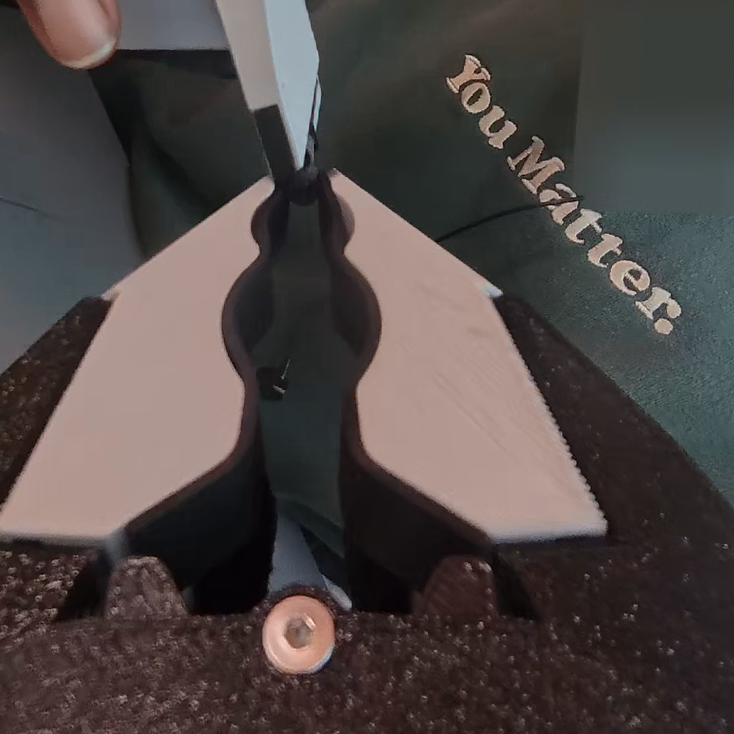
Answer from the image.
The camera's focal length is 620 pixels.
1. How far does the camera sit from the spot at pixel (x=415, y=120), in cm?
24 cm.
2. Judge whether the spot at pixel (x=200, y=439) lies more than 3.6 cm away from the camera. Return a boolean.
True
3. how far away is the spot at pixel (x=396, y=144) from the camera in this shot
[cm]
24 cm.
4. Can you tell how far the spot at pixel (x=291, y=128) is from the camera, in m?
0.12 m.
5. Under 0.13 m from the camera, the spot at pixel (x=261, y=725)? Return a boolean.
True
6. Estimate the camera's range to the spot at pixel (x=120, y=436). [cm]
7 cm.
